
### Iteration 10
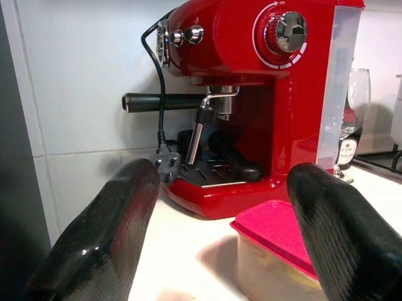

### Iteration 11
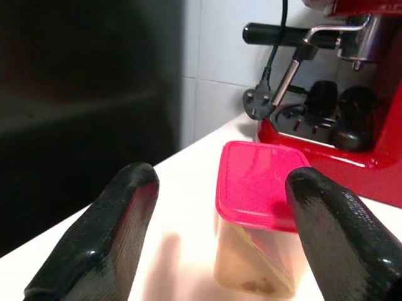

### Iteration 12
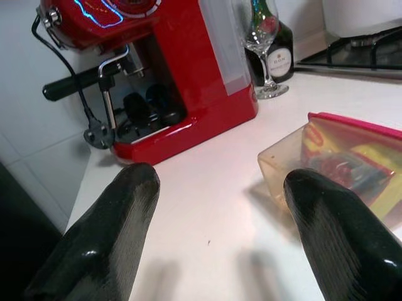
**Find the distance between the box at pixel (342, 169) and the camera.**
Approximately 17.0 cm.

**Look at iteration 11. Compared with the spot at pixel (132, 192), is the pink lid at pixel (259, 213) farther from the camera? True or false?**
True

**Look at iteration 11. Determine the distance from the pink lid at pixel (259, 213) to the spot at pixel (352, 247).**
7.4 cm

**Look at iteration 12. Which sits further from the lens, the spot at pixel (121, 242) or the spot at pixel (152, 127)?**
I'd go with the spot at pixel (152, 127).

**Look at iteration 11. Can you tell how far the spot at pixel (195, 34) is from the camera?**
Maybe 57.4 cm.

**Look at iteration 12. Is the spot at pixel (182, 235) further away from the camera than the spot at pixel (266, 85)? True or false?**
False

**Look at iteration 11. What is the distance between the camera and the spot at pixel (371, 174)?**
25.9 cm from the camera.

